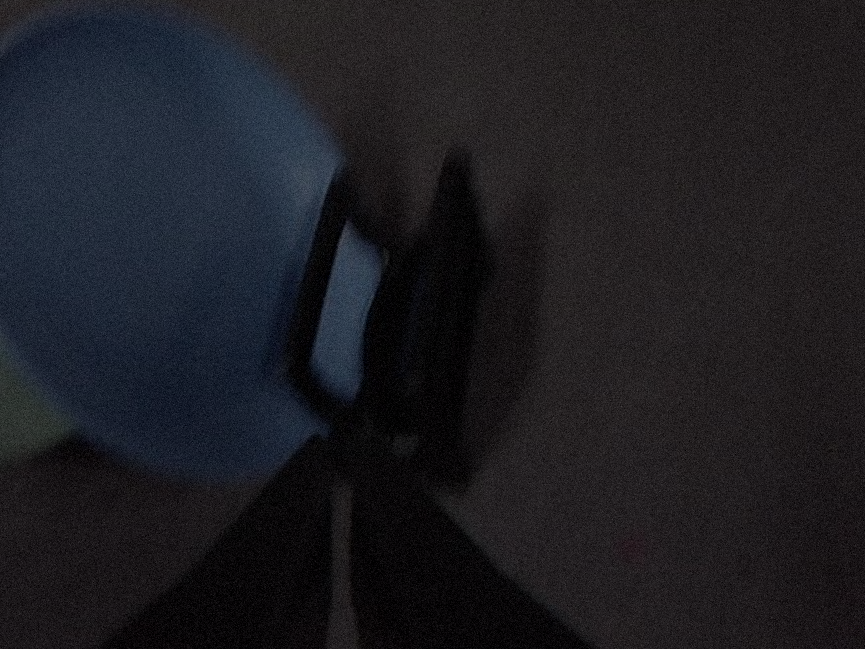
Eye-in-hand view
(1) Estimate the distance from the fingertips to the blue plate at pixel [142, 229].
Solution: 26.3 cm.
